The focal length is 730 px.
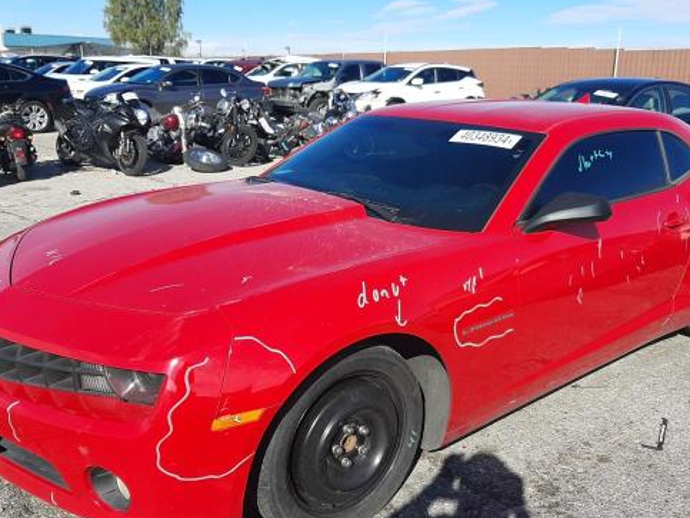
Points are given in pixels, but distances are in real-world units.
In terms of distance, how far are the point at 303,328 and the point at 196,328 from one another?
1.10 feet

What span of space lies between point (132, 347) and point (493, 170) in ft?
5.92

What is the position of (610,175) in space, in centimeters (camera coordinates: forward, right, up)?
(356, 132, 42)

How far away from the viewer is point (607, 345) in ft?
11.5

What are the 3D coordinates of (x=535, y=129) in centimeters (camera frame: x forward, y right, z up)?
(342, 90, 61)

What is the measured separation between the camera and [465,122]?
365cm

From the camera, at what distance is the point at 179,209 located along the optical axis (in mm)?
3373

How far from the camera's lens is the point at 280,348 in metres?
2.26

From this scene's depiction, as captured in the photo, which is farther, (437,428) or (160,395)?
(437,428)

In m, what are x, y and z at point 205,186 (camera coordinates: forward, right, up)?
(4.02, -0.77, 0.39)

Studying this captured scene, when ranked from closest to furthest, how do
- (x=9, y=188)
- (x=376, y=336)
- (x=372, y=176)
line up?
1. (x=376, y=336)
2. (x=372, y=176)
3. (x=9, y=188)

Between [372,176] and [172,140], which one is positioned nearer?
[372,176]

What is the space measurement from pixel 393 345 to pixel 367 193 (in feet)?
3.27

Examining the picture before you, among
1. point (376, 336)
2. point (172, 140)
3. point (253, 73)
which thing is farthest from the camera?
point (253, 73)

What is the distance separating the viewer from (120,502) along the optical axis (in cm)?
231

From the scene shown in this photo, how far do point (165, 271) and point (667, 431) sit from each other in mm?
2531

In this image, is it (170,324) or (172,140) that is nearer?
(170,324)

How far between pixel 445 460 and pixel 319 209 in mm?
1244

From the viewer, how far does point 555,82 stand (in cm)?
2307

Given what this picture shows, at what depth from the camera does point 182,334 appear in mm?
2205

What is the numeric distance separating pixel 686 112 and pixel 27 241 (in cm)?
913

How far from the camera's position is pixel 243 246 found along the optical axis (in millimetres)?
2807

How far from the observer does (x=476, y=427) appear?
3.05m
